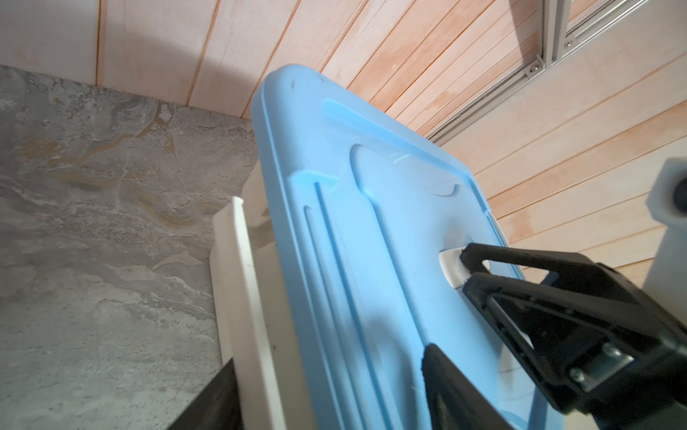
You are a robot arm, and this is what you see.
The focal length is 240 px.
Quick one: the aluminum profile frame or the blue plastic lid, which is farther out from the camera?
aluminum profile frame
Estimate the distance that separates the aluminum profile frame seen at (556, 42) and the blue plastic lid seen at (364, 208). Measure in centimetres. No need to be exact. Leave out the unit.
61
